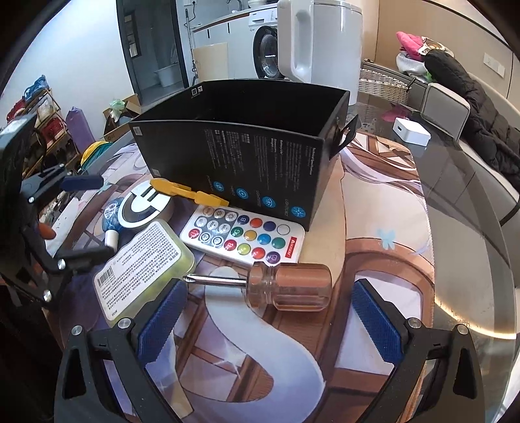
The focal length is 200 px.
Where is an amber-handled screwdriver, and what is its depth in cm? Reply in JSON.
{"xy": [293, 287], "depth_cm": 9.4}
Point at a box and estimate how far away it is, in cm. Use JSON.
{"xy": [259, 144], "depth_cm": 10.2}
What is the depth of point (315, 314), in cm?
10.7
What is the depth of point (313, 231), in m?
0.142
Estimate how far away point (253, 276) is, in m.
0.097
